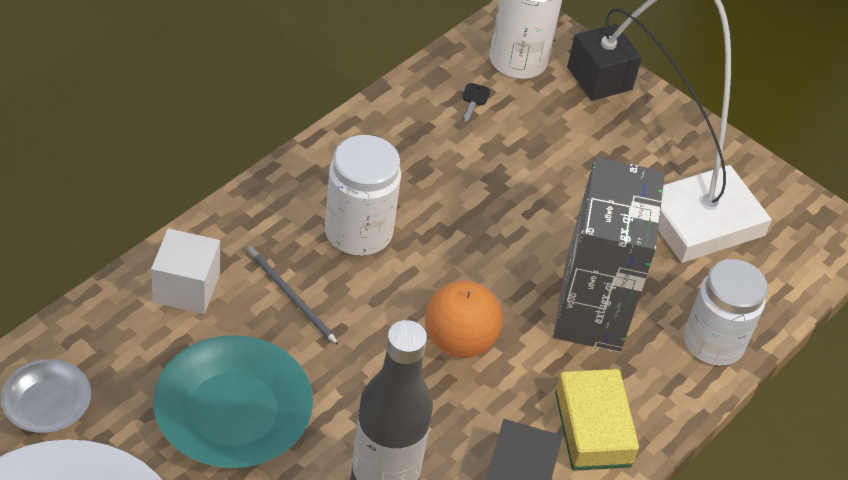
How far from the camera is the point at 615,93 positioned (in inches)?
69.63

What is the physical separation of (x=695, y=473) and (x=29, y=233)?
1088 mm

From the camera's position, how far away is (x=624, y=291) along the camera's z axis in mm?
1475

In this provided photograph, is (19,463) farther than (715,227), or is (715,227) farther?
(715,227)

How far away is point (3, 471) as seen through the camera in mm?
1375

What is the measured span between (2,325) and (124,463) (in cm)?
106.9

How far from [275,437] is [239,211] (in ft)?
0.91

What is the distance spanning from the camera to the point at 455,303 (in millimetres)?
1480

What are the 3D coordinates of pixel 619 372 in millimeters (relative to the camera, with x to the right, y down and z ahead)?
(182, 123, 1489)

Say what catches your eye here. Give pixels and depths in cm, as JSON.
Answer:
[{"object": "key", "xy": [475, 97], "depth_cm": 174.3}]

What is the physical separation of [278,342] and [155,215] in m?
1.09

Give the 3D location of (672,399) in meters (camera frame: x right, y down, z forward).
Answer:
(0.236, 0.151, 1.517)

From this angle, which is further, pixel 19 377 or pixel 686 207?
pixel 686 207

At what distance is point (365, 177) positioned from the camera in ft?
4.95

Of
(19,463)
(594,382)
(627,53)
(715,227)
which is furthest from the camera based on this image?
(627,53)

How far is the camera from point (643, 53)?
291.8 centimetres

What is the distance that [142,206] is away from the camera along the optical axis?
8.417 feet

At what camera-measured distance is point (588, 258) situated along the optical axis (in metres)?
1.45
